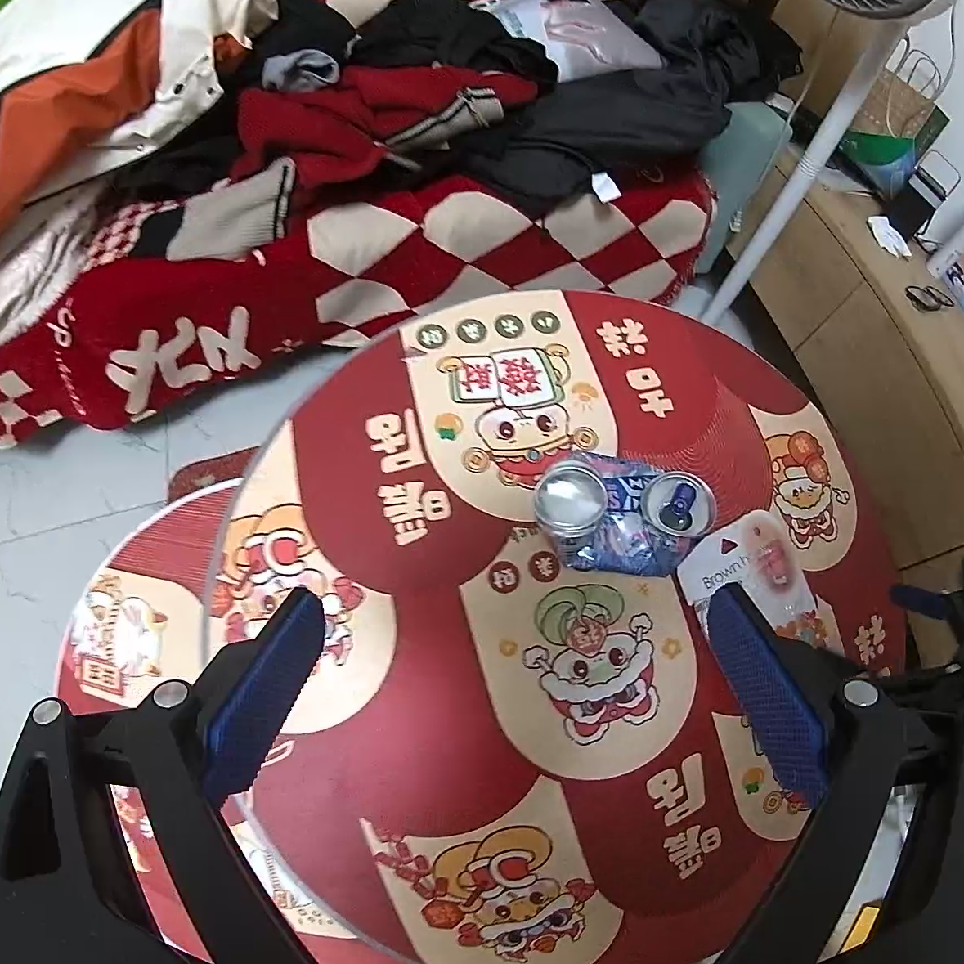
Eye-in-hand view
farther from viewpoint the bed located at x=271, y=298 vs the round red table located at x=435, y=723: bed
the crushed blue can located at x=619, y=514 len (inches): 5
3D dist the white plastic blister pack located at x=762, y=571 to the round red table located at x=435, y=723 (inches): 10
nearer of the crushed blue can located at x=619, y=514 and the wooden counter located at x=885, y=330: crushed blue can
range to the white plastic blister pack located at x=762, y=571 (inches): 14
